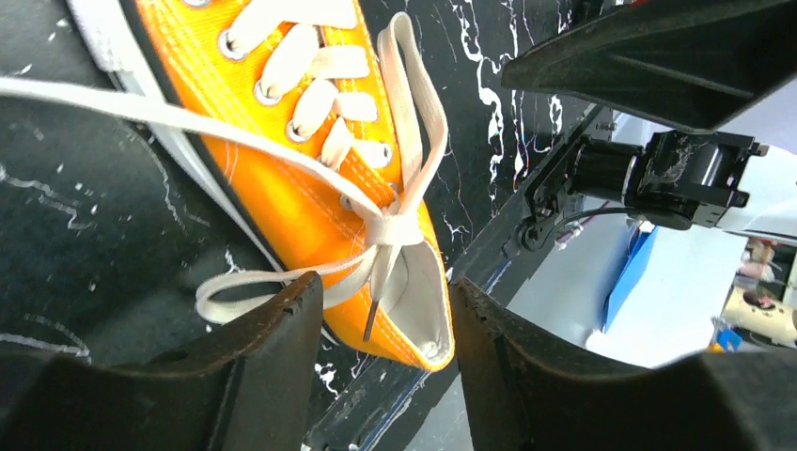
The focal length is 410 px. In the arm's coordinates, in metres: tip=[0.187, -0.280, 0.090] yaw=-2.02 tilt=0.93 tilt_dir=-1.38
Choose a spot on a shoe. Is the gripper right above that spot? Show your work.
Shoe: at (267, 96)
Going straight down, the gripper lands at: (337, 256)
Error right in the image ≈ -0.019 m
Error up in the image ≈ 0.063 m
Image right, in the arm's axes = (cos(yaw), sin(yaw)) = (cos(-2.02), sin(-2.02)) = (-0.434, -0.901)
Image up, in the arm's axes = (-sin(yaw), cos(yaw)) = (0.901, -0.434)
Move = error right × image right + error up × image up = -0.019 × (-0.434, -0.901) + 0.063 × (0.901, -0.434) = (0.065, -0.010) m
New position = tip + move = (0.187, -0.280) + (0.065, -0.010) = (0.252, -0.290) m
Length of the move = √(0.065² + (-0.010)²) = 0.066 m
Lined up (within 0.02 m)? 0.066 ≥ 0.02, so no
